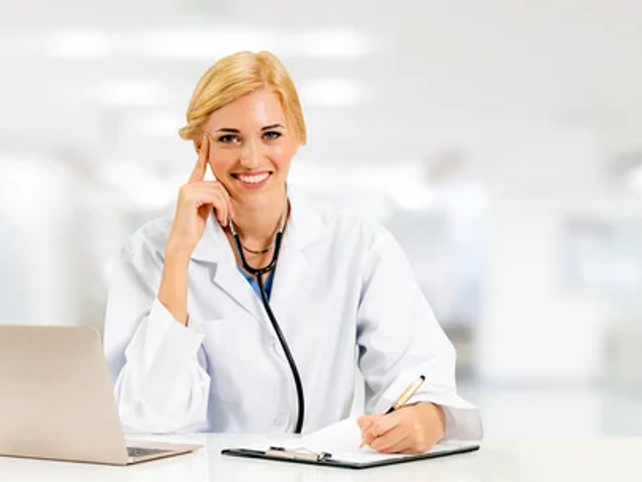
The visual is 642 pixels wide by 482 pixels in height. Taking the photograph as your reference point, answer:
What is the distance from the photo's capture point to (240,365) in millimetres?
2561

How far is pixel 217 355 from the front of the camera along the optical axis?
2566 mm

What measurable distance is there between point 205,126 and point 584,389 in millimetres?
2721

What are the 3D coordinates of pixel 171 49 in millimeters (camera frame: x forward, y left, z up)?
(4762, 562, 721)

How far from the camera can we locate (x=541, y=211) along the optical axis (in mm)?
4867

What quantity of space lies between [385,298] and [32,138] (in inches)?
99.7

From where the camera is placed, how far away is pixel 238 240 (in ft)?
8.69

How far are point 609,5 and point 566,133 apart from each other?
50cm

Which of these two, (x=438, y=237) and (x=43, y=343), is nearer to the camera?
(x=43, y=343)

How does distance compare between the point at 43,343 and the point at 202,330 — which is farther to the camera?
the point at 202,330

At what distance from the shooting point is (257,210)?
2.62 meters

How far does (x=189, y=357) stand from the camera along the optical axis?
7.76ft

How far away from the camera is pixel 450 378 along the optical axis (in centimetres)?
239

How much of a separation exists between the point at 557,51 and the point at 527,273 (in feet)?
2.78

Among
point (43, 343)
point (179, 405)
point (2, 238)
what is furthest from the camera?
point (2, 238)

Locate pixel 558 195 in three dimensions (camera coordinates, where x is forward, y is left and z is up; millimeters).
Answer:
(4869, -911, 173)

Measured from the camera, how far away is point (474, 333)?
16.0ft

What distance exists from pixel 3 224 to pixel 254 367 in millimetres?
2456

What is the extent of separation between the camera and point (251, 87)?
255cm

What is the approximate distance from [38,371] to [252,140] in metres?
0.82

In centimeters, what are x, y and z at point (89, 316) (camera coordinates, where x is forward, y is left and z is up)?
(476, 87, -28)

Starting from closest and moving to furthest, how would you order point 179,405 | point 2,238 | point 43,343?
point 43,343 < point 179,405 < point 2,238

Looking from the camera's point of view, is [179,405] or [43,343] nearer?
[43,343]
